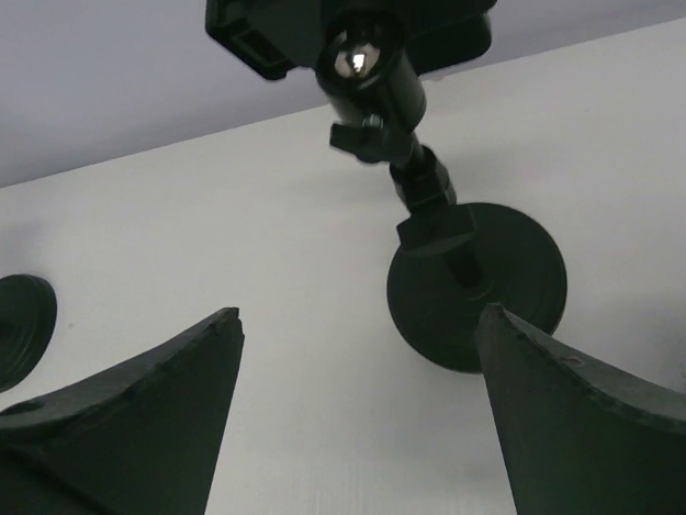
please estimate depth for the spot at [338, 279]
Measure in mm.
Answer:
around 346 millimetres
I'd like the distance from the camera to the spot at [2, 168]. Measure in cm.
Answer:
around 55.4 centimetres
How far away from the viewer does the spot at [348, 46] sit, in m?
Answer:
around 0.133 metres
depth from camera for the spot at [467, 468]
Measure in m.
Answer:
around 0.265 metres
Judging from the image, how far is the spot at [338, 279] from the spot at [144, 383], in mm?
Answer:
around 261 millimetres
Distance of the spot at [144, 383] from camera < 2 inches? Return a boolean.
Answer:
false
